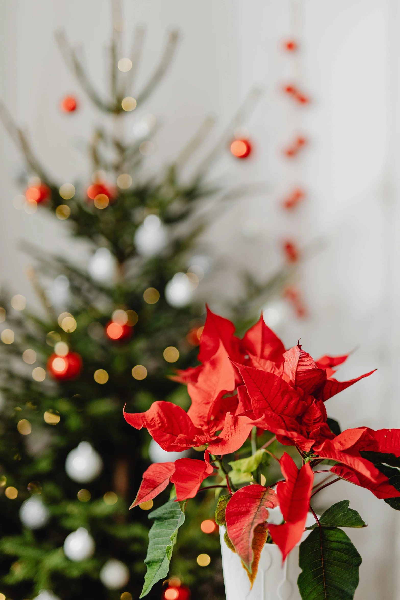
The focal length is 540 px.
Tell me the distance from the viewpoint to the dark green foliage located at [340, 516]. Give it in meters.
0.480 meters or so.
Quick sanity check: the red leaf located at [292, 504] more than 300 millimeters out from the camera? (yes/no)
yes
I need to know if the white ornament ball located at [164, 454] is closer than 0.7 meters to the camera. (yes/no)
no
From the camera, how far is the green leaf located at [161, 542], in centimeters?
Depth: 49.5 centimeters.
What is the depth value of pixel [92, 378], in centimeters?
117.6 centimeters, roughly.
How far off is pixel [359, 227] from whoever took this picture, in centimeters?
Around 132.8 centimeters.
